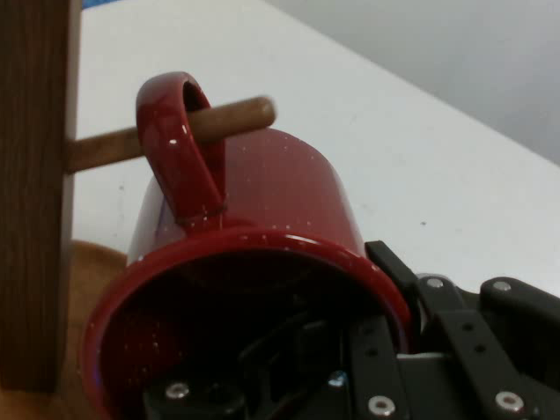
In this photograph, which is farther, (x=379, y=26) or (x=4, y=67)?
(x=379, y=26)

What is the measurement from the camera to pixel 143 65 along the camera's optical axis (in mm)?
464

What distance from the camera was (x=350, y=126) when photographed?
1.590 feet

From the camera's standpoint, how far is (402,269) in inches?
6.38

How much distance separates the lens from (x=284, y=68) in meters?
0.529

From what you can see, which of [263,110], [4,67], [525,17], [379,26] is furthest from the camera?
[379,26]

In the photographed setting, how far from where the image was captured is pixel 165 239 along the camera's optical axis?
131mm

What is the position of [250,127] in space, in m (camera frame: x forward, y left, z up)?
(0.154, 0.009, 0.024)

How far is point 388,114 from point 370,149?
72 millimetres

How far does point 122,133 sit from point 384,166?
327 millimetres

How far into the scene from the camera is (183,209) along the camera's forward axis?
5.19 inches

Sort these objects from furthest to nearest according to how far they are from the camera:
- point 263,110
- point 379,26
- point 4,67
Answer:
1. point 379,26
2. point 263,110
3. point 4,67

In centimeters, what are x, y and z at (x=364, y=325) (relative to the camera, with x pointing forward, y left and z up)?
(12.5, -2.0, -2.7)

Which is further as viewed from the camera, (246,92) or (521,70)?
(521,70)

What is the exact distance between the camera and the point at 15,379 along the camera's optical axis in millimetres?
223

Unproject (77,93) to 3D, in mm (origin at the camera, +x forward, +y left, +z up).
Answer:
(150, 57, 33)

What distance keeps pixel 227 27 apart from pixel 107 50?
14.1cm

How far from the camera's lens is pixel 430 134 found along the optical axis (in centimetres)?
51.3

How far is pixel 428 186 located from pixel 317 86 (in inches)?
5.92

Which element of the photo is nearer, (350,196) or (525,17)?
(350,196)

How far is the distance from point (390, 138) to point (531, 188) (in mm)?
137

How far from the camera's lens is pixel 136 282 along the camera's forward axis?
5.00 inches

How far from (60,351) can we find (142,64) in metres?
0.308
